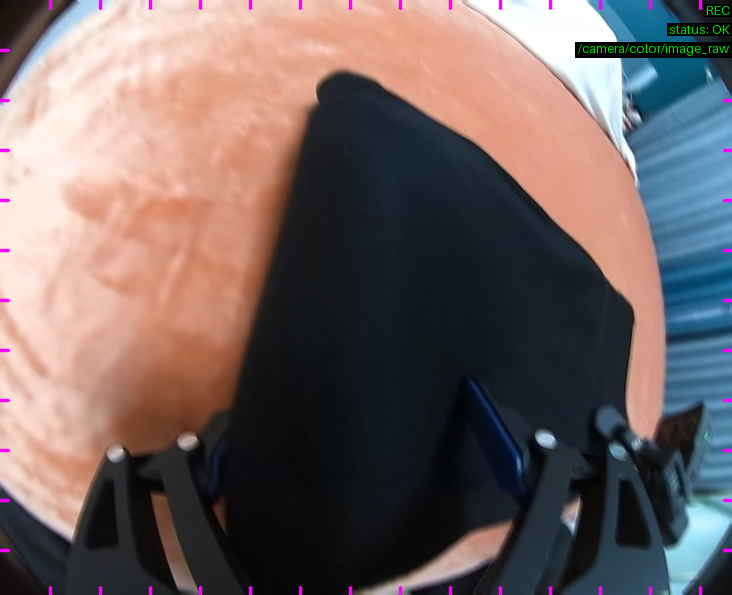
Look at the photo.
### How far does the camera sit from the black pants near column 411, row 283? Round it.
12 centimetres

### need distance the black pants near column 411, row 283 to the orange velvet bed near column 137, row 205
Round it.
14 centimetres

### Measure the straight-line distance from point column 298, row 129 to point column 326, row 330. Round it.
12 centimetres

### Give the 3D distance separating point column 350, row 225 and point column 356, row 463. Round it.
9 centimetres

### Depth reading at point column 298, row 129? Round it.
14 centimetres

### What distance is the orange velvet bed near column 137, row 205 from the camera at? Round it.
10 centimetres

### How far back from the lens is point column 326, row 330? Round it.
10 centimetres

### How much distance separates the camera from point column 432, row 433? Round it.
11 centimetres

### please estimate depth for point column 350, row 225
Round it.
11 centimetres

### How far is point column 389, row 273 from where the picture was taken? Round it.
12 centimetres

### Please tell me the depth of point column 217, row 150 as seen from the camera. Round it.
12 centimetres

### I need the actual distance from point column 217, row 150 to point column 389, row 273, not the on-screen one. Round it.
11 centimetres

